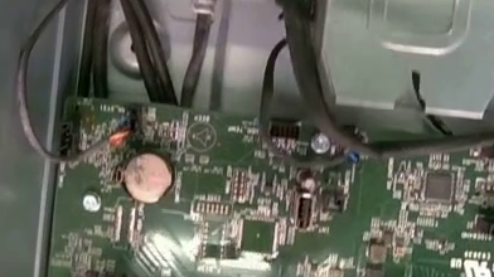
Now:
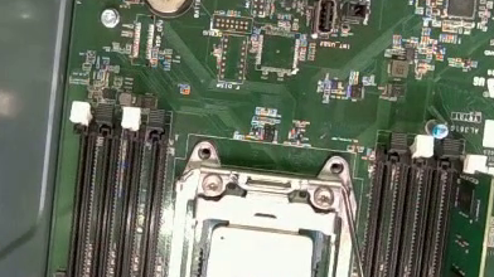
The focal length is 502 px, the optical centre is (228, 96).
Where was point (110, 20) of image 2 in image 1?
[91, 204]
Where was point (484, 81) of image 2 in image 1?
[461, 262]
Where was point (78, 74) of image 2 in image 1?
[61, 257]
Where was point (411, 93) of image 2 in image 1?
[389, 276]
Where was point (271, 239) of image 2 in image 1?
out of view
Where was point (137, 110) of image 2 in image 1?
out of view
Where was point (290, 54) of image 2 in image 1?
[270, 238]
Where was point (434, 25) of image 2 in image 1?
[411, 209]
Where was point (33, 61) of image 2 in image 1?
[14, 267]
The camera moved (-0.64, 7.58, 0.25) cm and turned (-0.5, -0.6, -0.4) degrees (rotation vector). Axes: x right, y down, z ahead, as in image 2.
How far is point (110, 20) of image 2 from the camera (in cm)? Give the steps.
In image 1: (91, 204)
Lens distortion: small
Corrected for the turn = (91, 204) rotated by (0.5, 0.6, 0.4) degrees = (96, 198)
Parallax in y = 198 - 20 = 178 px
Pixels from centre = 198 - 96 = 102 px
Depth = (focal length * move down - pixels from centre * move ahead) / parallax = (502 * 7.58 - 102 * 0.25) / 178 = (3805.16 - 25.5) / 178 = 3779.66 / 178 = 21.2 cm
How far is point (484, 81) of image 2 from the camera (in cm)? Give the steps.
In image 1: (461, 262)
Lens distortion: small
Corrected for the turn = (461, 262) rotated by (0.5, 0.6, 0.4) degrees = (466, 260)
Parallax in y = 260 - 81 = 179 px
Pixels from centre = 260 - 96 = 164 px
Depth = (focal length * move down - pixels from centre * move ahead) / parallax = (502 * 7.58 - 164 * 0.25) / 179 = (3805.16 - 41) / 179 = 3764.16 / 179 = 21.0 cm
